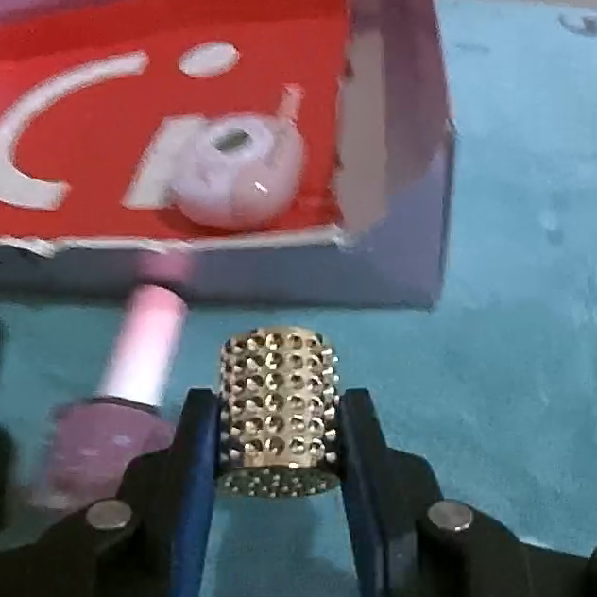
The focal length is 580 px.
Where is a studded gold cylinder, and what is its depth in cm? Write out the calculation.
Location: (281, 370)
Endpoints: (222, 413), (335, 411)
Apparent size = sqrt((335 - 222)^2 + (413 - 411)^2) = 113 px
True size ≈ 2.3 cm
Distance from the camera = focal length * true size / apparent size = 580 * 2.3 / 113 = 11.8 cm
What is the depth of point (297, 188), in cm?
20.7
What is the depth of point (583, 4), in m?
1.083
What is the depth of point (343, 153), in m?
0.240
